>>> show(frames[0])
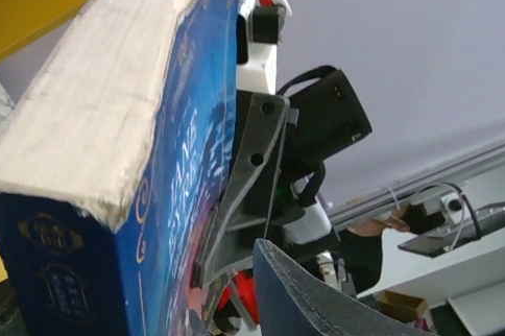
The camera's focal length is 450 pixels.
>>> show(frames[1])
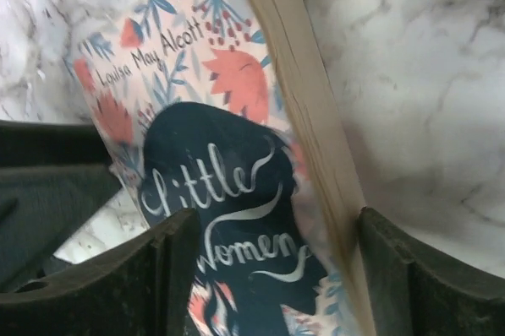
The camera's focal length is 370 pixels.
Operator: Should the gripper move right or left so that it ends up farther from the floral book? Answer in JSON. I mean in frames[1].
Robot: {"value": "right"}
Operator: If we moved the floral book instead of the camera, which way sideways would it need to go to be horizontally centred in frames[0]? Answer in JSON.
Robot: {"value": "right"}
